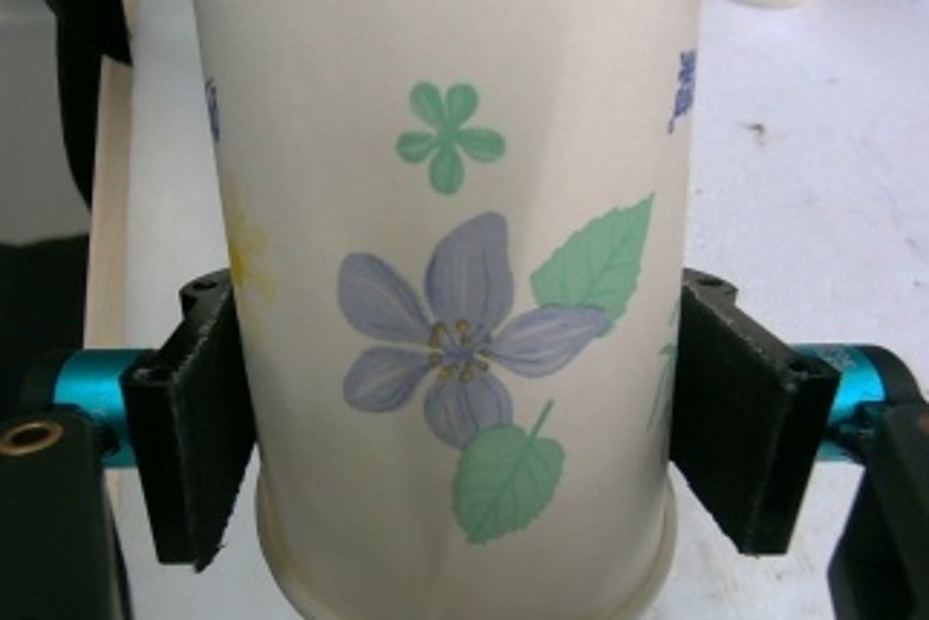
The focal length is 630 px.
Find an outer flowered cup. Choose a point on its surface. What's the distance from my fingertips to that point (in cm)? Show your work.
Where the fingertips would meet: at (450, 378), depth ≈ 11.2 cm
Outer flowered cup: at (454, 145), depth ≈ 6.6 cm
Ahead = object depth - fingertip depth = 6.6 - 11.2 = -4.6 cm
Right of the fingertips ≈ -0.3 cm
Down from the fingertips ≈ -2.7 cm
Total distance = √(ahead² + right² + down²) = √((-4.6)² + (-0.3)² + (-2.7)²) = 5.3 cm
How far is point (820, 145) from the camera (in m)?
0.266
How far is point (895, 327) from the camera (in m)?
0.223
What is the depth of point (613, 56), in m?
0.066
